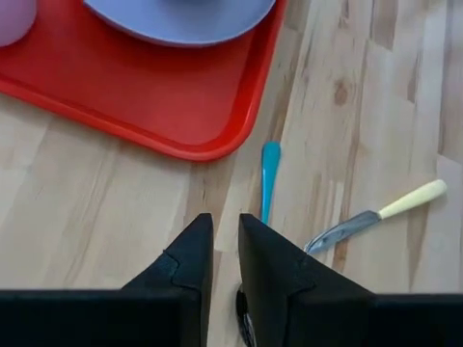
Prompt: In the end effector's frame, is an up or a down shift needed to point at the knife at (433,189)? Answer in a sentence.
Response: In gripper coordinates, pointing straight at the knife at (433,189) requires the gripper to move down.

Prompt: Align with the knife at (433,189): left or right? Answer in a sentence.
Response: In this image, the knife at (433,189) sits on the gripper's right.

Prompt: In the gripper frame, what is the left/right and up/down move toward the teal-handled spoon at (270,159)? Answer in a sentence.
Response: To line the gripper up with the teal-handled spoon at (270,159) in its own frame, it should move 6.3 centimetres to the right and 4.1 centimetres down.

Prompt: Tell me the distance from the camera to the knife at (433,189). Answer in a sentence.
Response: From where the picture was taken, the knife at (433,189) is about 37.0 centimetres away.

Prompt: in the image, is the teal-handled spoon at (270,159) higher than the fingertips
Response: Yes.

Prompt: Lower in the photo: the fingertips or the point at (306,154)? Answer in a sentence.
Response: The fingertips are lower in the photo.

